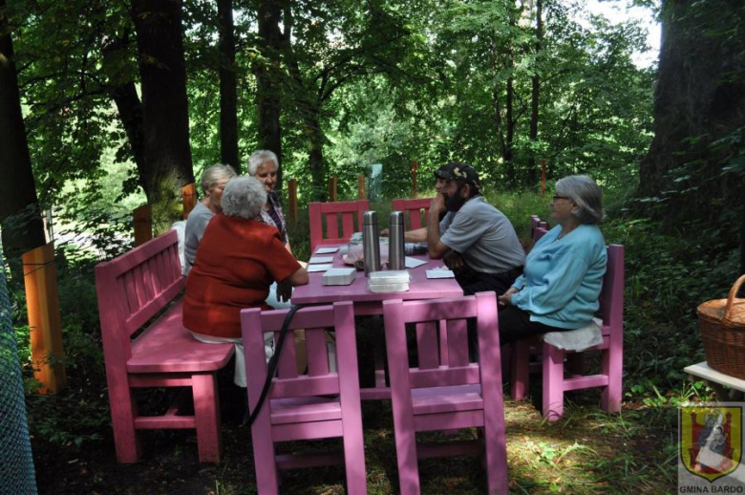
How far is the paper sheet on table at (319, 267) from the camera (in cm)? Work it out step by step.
Endpoints: (307, 267), (332, 267)
Real span ≈ 17.7 cm
Apparent span = 332 - 307 = 25 px
Focal length ≈ 650 px
Distance = focal length × real span / apparent span = 650 × 17.7 / 25 = 460.2 cm
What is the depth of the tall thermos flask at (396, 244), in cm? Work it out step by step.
Endpoints: (396, 211), (396, 270)
Real span ≈ 37.3 cm
Apparent span = 270 - 211 = 59 px
Distance = focal length × real span / apparent span = 650 × 37.3 / 59 = 410.9 cm
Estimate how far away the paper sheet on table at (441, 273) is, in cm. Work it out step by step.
Endpoints: (425, 273), (453, 273)
Real span ≈ 17.8 cm
Apparent span = 453 - 425 = 28 px
Distance = focal length × real span / apparent span = 650 × 17.8 / 28 = 413.2 cm
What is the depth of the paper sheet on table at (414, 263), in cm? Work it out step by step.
Endpoints: (405, 260), (427, 262)
Real span ≈ 16.1 cm
Apparent span = √((427 - 405)² + (262 - 260)²) = 22 px
Distance = focal length × real span / apparent span = 650 × 16.1 / 22 = 475.7 cm
